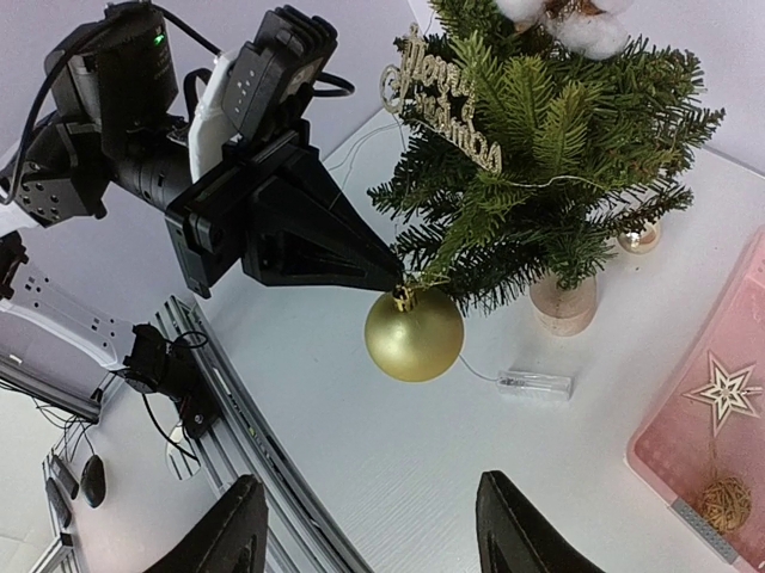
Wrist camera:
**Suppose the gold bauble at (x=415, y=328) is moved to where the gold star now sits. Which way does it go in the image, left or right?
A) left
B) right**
B) right

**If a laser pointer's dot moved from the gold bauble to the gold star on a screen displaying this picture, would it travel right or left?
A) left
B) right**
B) right

